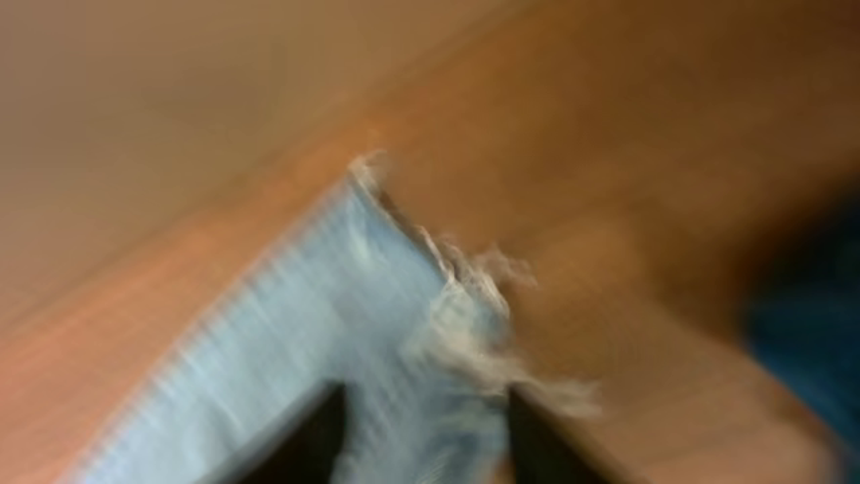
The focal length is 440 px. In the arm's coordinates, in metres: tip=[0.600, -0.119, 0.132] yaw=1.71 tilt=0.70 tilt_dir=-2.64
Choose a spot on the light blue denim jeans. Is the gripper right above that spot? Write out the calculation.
Light blue denim jeans: pixel (324, 316)
Where the gripper would land: (503, 365)
Gap right in the picture ~ -0.102 m
Gap up in the picture ~ 0.025 m
Picture right, in the arm's axes = (cos(yaw), sin(yaw)) = (cos(1.71), sin(1.71)) = (-0.139, 0.990)
Picture up, in the arm's axes = (-sin(yaw), cos(yaw)) = (-0.990, -0.139)
Move = gap right * picture right + gap up * picture up = -0.102 * (-0.139, 0.990) + 0.025 * (-0.990, -0.139) = (-0.011, -0.104) m
Goal = tip + move = (0.600, -0.119) + (-0.011, -0.104) = (0.589, -0.223) m
Distance to move = sqrt((-0.011)**2 + (-0.104)**2) = 0.105 m
Lined up (within 0.02 m)? 0.105 >= 0.02, so no
